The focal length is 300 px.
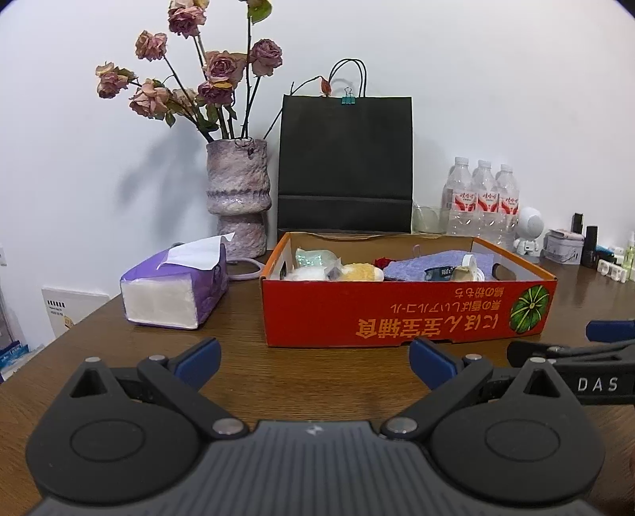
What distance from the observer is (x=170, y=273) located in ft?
0.956

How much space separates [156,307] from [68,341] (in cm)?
13.3

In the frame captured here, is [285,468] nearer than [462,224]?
Yes

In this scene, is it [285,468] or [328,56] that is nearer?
[285,468]

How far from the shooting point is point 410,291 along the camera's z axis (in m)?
0.257

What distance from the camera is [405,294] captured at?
10.15 inches

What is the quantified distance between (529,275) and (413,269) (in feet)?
0.529

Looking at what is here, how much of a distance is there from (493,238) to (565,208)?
1.007 feet

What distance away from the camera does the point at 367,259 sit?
481 millimetres

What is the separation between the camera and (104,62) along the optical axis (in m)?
0.556

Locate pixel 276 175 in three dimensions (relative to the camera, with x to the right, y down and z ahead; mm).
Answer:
(-86, -202, 627)

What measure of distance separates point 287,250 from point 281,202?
0.490 feet

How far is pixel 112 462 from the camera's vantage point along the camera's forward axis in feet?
0.124

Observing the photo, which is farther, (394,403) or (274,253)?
(274,253)

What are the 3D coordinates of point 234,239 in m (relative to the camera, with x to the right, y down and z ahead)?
(-0.162, -0.056, 0.574)

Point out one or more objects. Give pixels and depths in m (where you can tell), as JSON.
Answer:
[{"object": "black paper bag", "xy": [346, 166], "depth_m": 0.528}, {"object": "purple tissue pack", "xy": [174, 292], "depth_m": 0.293}, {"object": "red cardboard box", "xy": [397, 313], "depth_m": 0.265}, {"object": "purple cloth", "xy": [431, 263]}, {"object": "yellow plush", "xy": [359, 272], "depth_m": 0.325}]

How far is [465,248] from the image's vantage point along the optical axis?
1.556 ft

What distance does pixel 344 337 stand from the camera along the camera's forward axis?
0.275m
